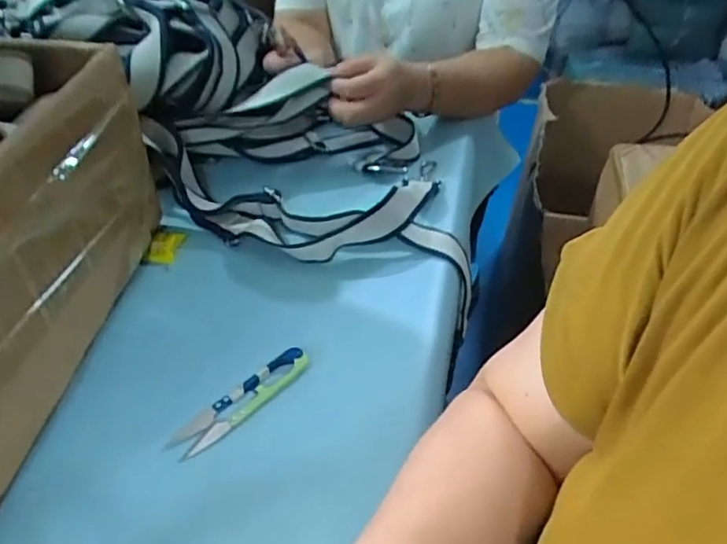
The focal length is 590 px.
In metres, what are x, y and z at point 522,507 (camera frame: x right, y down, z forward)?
(0.083, 0.124, 0.308)

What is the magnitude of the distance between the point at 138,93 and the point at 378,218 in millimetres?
280

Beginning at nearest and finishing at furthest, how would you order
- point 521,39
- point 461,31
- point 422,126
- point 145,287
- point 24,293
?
point 24,293
point 145,287
point 422,126
point 521,39
point 461,31

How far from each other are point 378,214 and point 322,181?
0.146 metres

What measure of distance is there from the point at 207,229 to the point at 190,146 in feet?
0.370

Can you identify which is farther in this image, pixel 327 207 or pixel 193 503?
pixel 327 207

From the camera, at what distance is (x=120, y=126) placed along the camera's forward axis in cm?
46.3

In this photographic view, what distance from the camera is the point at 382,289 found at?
1.767 feet

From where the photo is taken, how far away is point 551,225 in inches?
42.81

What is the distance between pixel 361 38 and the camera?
1459mm

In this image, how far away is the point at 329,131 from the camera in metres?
0.712

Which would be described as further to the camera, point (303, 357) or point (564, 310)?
point (303, 357)

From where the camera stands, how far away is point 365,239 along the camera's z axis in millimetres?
558

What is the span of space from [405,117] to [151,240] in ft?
1.133

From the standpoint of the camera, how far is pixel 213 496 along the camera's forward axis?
0.389 m

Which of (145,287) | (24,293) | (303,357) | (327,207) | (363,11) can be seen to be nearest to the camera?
(24,293)

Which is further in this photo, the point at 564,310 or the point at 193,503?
the point at 193,503

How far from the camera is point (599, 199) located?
0.890 metres

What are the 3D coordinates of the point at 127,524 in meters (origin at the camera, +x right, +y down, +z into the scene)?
(-0.147, 0.158, 0.366)

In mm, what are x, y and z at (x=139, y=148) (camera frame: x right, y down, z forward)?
(-195, -108, 512)

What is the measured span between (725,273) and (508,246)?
1.363 metres

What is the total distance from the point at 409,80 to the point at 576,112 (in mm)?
903

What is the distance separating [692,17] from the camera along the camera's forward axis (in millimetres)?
2326
